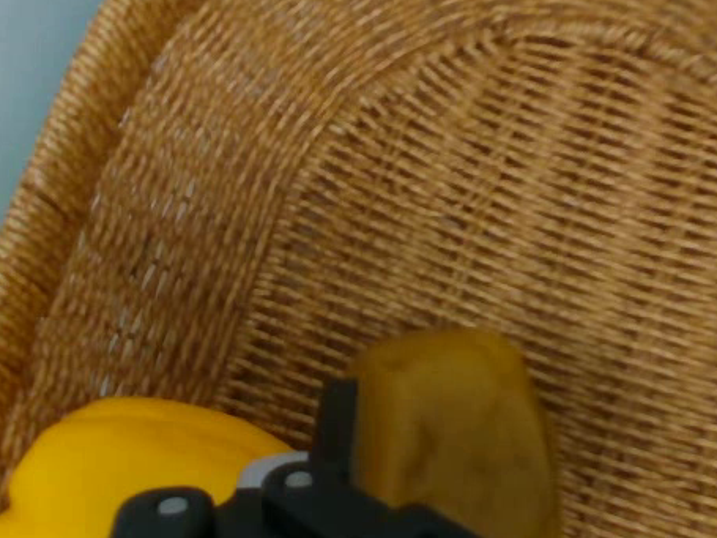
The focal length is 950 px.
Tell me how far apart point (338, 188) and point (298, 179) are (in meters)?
0.013

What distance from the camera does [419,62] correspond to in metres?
0.319

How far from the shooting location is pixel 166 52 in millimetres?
293

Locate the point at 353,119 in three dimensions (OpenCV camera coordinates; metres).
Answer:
(-0.001, -0.050, 0.318)

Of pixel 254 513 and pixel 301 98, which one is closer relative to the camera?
pixel 254 513

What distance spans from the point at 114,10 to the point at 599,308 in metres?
0.166

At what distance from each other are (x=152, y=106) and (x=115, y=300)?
59 millimetres

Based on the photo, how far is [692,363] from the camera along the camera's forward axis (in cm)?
27.9

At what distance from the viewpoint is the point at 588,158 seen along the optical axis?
304 millimetres

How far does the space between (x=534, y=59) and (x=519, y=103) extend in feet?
0.054

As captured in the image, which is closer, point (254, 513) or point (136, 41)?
point (254, 513)

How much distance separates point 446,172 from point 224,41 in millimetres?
81

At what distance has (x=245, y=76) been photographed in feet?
1.012

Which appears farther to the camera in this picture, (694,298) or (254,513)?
(694,298)

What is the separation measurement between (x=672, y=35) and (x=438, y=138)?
0.269 feet

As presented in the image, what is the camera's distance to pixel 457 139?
1.026 ft

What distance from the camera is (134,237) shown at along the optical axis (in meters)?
0.294

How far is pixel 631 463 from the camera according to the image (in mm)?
274

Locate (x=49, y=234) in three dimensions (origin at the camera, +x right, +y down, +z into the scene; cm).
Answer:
(-8.6, -1.0, 27.4)

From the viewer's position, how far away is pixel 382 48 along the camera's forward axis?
0.319 m

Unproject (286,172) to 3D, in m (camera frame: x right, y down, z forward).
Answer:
(-0.024, -0.031, 0.313)
